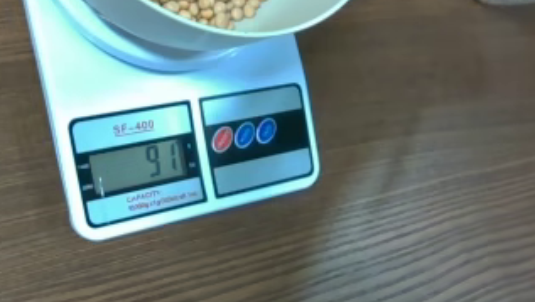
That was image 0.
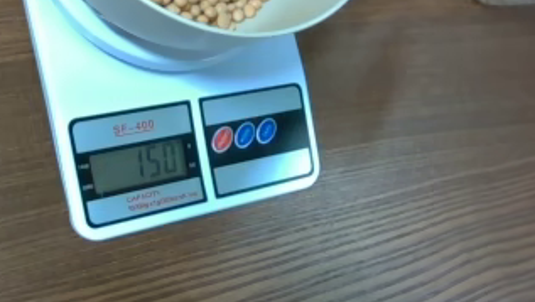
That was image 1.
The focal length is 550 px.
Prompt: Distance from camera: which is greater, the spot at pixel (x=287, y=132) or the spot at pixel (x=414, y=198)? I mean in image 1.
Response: spot at pixel (x=414, y=198)

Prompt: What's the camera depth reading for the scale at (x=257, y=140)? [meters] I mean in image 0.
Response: 0.316

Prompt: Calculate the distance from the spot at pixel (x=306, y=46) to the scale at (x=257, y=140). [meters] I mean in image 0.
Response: 0.086

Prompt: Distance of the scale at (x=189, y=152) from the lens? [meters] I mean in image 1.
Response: 0.293

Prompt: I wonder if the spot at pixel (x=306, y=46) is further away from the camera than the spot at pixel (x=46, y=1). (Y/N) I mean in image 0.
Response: Y

